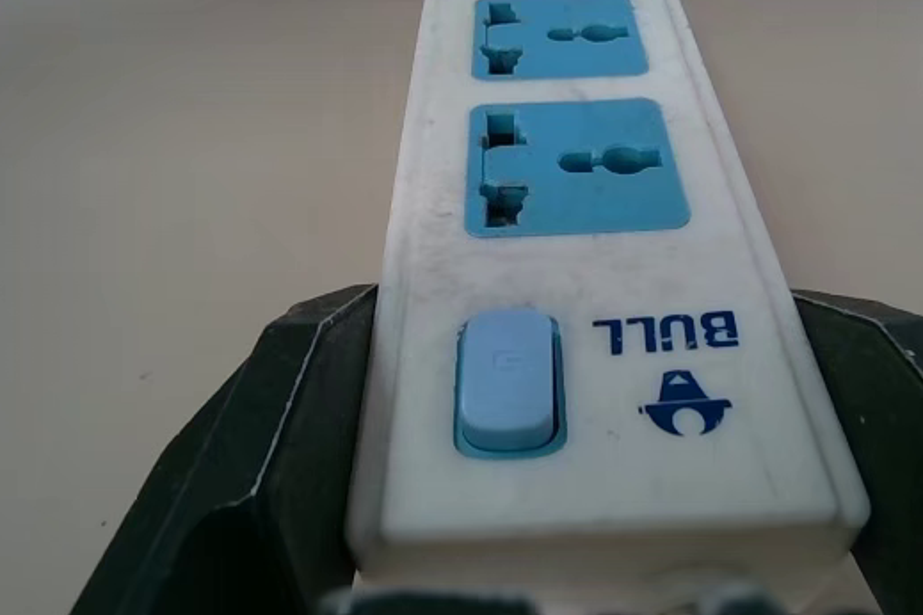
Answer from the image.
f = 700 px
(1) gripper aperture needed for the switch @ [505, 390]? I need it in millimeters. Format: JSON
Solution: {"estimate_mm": 10}
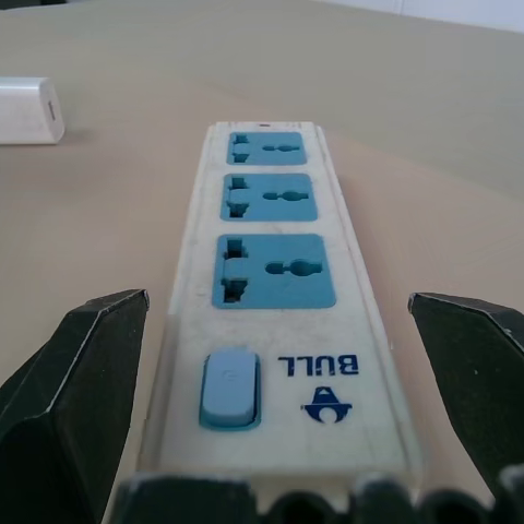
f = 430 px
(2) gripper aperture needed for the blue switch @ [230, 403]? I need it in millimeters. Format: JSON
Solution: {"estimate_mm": 12}
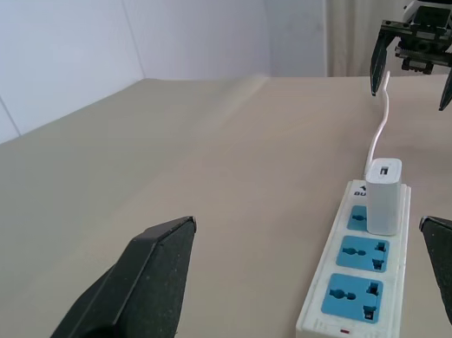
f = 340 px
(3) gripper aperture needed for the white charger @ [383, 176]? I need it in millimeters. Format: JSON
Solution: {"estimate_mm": 22}
